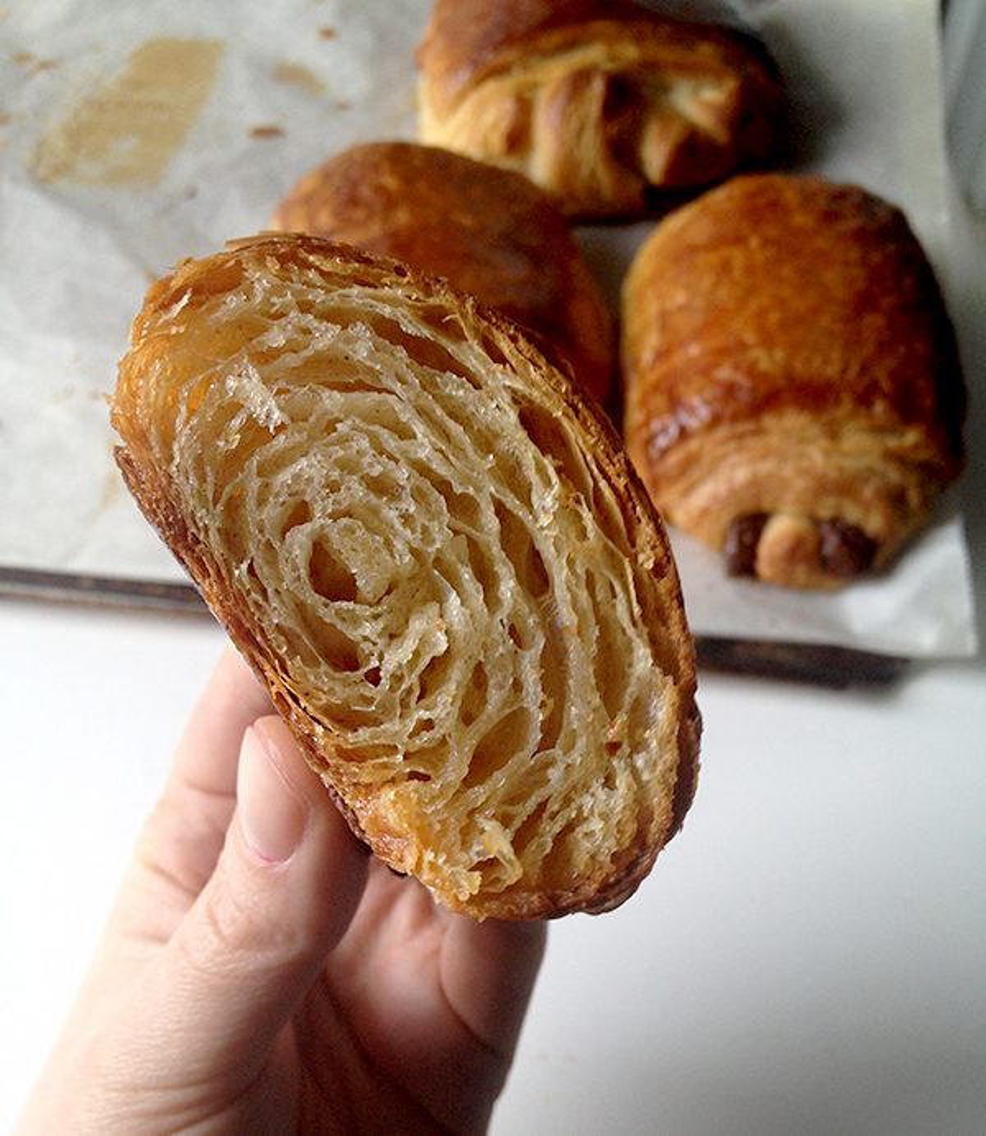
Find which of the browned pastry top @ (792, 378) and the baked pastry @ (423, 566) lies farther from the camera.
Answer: The browned pastry top
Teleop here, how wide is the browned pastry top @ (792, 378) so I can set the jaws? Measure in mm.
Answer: 85 mm
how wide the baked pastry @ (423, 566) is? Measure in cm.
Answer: 5.3 cm
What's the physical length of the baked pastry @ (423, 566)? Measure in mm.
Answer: 94 mm
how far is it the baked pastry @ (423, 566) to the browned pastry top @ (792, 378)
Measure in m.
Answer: 0.159 m
